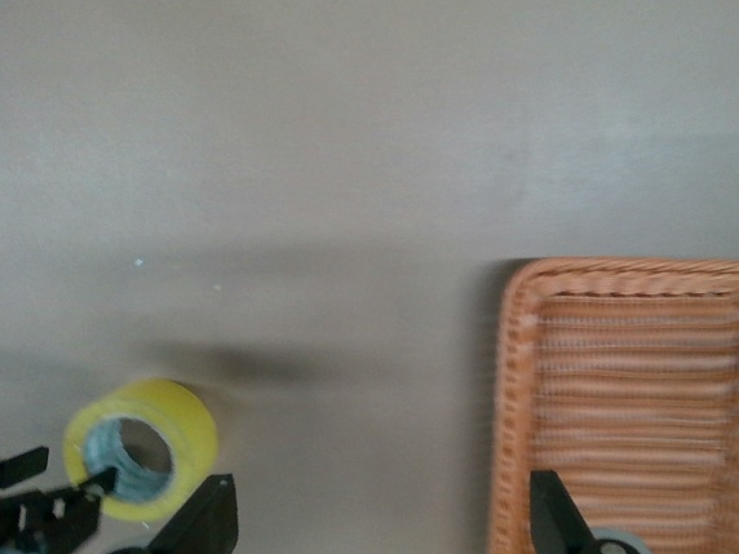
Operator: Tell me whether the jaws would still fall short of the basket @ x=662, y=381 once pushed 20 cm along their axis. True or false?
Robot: True
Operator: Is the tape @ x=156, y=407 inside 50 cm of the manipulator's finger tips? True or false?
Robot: True
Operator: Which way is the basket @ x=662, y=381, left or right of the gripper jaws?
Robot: Right, that's it.
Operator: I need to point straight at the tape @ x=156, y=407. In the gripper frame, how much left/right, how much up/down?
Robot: Aligning the claw with the tape @ x=156, y=407 in the gripper frame takes 19.3 cm to the left and 5.3 cm down.
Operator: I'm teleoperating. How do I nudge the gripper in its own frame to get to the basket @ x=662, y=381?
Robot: Go 22.2 cm to the right, 4.0 cm down and 25.4 cm forward.
